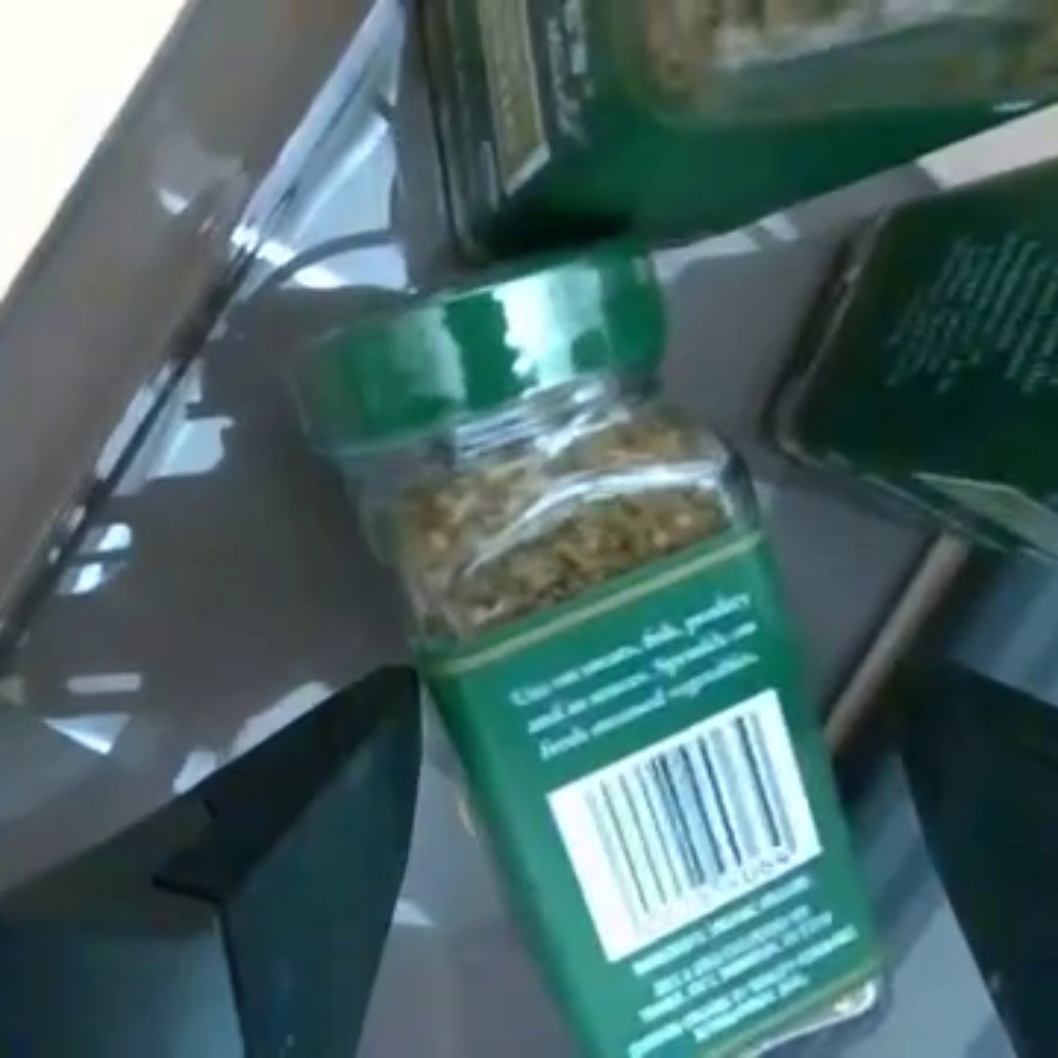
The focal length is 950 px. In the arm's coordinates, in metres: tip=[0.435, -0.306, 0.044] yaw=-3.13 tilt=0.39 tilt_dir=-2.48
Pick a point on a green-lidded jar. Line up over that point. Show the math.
Green-lidded jar: at (621, 706)
Where the gripper would land: (645, 697)
Gap right in the image ~ -0.006 m
Gap up in the image ~ 0.001 m
Image right, in the arm's axes = (cos(yaw), sin(yaw)) = (cos(-3.13), sin(-3.13)) = (-1.000, -0.012)
Image up, in the arm's axes = (-sin(yaw), cos(yaw)) = (0.012, -1.000)
Move = gap right * image right + gap up * image up = -0.006 * (-1.000, -0.012) + 0.001 * (0.012, -1.000) = (0.006, -0.001) m
Goal = tip + move = (0.435, -0.306) + (0.006, -0.001) = (0.441, -0.307) m
Length of the move = sqrt(0.006**2 + (-0.001)**2) = 0.006 m
Already lined up (within 0.02 m)? 0.006 < 0.02, so yes
